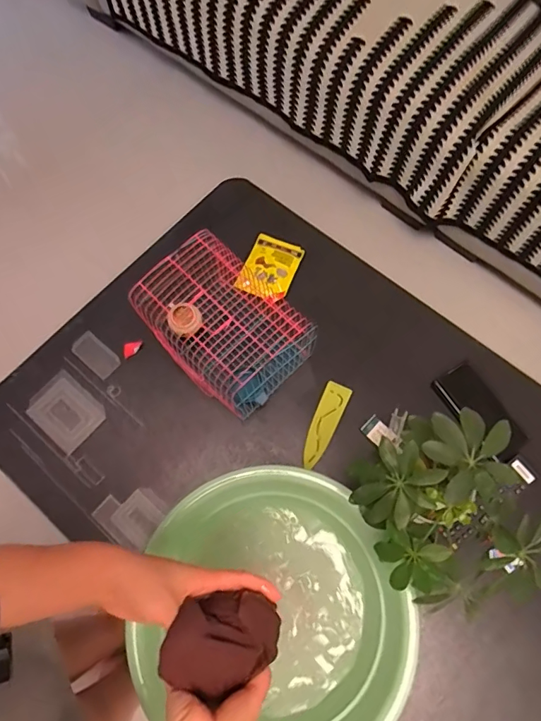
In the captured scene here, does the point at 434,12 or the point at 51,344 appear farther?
the point at 434,12

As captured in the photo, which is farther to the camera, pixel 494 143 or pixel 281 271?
pixel 494 143

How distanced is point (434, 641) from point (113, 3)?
2.015 meters

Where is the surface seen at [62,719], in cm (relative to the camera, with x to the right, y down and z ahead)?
(-26.4, 45.6, 58.9)

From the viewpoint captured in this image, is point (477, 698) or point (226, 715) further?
point (477, 698)

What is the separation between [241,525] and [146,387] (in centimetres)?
28.5

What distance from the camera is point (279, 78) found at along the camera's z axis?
128.0 centimetres

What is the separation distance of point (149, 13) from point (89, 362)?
3.967ft

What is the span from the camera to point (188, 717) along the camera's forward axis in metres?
0.379

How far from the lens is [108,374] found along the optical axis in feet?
2.667

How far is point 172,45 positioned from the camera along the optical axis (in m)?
1.469

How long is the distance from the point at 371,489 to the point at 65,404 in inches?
21.28

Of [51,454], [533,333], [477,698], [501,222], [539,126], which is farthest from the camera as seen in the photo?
[533,333]

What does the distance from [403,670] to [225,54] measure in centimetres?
153.0

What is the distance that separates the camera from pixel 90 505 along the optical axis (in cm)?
73.6

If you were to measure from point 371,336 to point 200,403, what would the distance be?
342 mm

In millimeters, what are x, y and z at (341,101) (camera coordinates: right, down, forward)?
(183, -670, 1198)

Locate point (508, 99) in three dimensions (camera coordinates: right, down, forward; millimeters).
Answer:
(561, -616, 1093)

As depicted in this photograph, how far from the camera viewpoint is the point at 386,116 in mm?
1136

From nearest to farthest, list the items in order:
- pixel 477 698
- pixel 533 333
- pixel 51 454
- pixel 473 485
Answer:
pixel 473 485
pixel 477 698
pixel 51 454
pixel 533 333

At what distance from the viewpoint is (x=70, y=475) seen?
74.9 cm

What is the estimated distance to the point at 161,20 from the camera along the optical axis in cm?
139.5

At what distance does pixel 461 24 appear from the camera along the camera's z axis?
1.131 m
